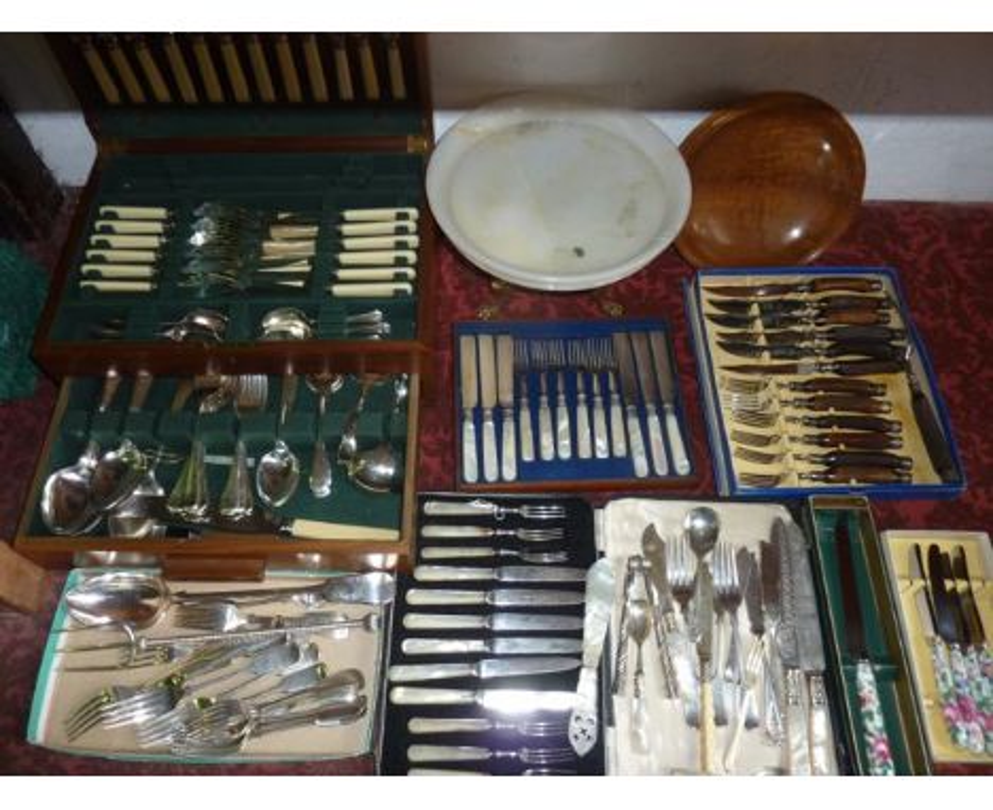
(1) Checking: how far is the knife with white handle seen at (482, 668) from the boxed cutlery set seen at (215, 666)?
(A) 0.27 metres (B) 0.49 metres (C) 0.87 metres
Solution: A
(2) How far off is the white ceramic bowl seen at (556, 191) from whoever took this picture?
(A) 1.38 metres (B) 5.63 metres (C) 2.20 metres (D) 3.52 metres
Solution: A
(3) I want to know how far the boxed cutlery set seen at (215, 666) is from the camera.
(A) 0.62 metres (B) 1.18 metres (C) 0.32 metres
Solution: B
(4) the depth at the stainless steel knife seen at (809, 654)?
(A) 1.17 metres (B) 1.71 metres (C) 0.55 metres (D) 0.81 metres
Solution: A
